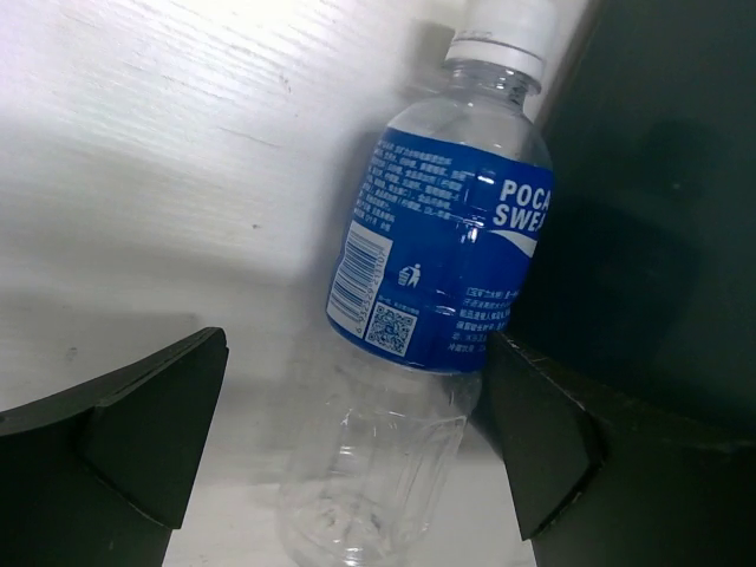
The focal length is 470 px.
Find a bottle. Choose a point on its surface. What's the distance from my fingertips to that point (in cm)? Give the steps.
Where the fingertips would meet: at (352, 340), depth ≈ 14.9 cm
Bottle: at (455, 197), depth ≈ 13.6 cm
Ahead = object depth − fingertip depth = 13.6 − 14.9 = -1.3 cm
Right of the fingertips ≈ 3.1 cm
Down from the fingertips ≈ -4.3 cm
Total distance = √(ahead² + right² + down²) = √((-1.3)² + 3.1² + (-4.3)²) = 5.5 cm
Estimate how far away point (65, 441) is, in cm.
7.2
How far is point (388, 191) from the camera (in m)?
0.143
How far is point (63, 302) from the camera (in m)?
0.148
